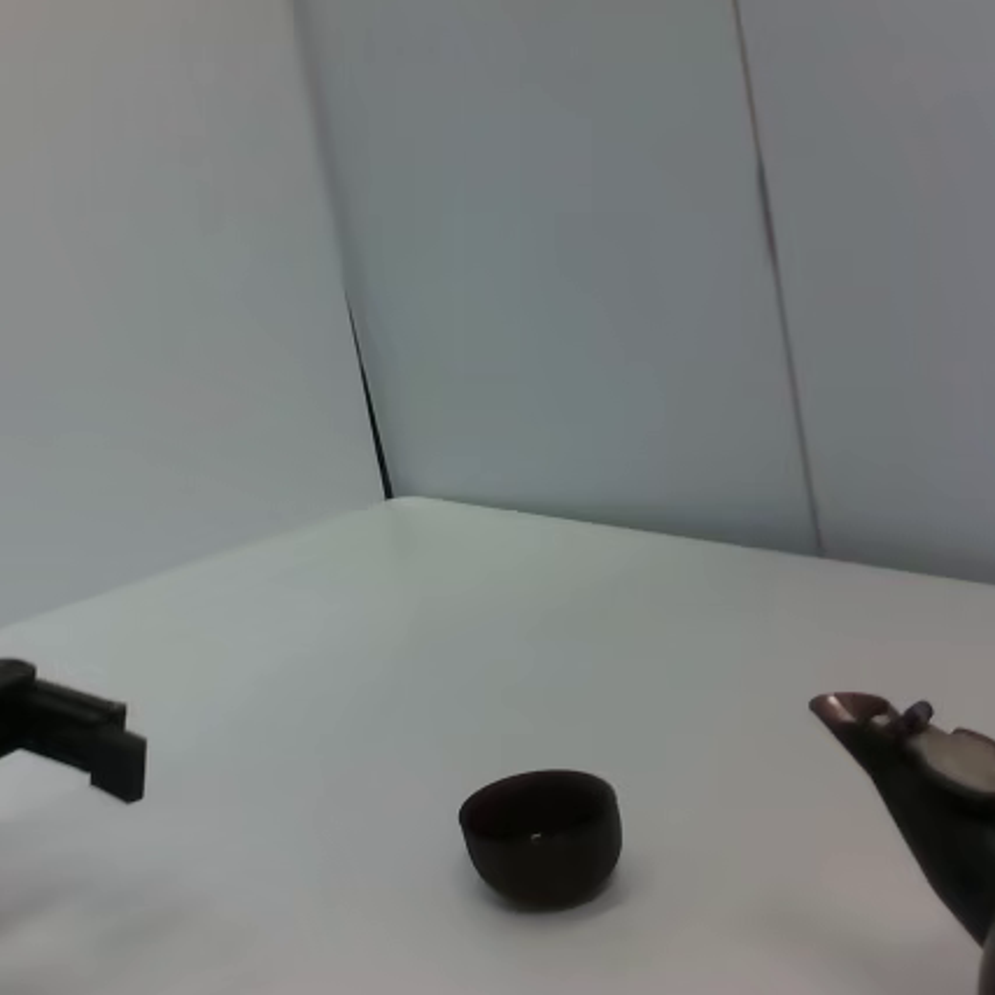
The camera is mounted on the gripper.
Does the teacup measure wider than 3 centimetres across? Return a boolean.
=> True
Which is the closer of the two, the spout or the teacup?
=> The spout
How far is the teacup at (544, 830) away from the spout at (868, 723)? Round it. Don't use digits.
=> Nineteen centimetres
